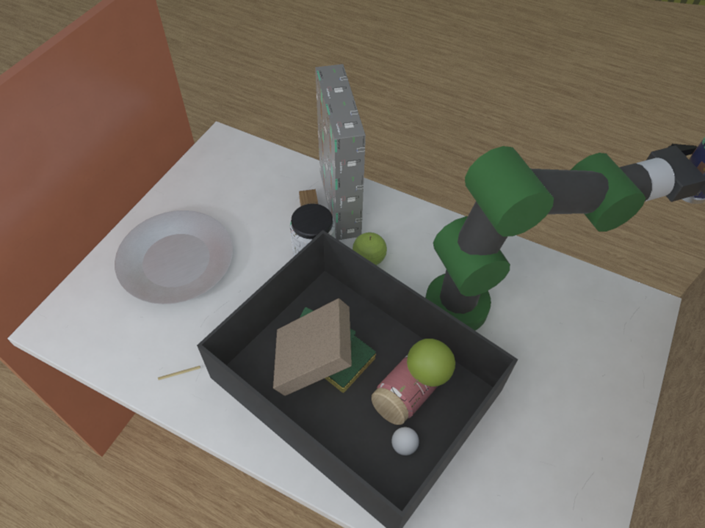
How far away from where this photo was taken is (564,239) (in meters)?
2.218

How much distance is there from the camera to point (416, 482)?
93.8 cm

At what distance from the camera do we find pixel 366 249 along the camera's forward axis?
1.134 m

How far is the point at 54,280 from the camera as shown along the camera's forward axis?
4.192 ft

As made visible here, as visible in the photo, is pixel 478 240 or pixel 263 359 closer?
pixel 478 240

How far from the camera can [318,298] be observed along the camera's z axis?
1.133 meters

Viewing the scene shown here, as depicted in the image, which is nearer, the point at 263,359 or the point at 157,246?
the point at 263,359

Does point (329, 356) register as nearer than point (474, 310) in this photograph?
Yes

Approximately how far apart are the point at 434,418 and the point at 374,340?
0.174 m

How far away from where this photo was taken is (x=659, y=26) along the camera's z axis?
118.54 inches

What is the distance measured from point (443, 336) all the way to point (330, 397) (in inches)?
8.56

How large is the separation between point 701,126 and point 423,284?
81.34 inches

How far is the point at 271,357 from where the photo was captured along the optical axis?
1060 millimetres

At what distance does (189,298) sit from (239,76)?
1884 mm

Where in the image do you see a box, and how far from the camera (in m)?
(341,149), 1.016 m

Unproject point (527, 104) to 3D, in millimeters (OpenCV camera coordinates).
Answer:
(769, -701, 2653)

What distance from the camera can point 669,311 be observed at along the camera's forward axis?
1.129m

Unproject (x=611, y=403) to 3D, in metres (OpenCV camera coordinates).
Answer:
(0.438, 0.236, 1.021)
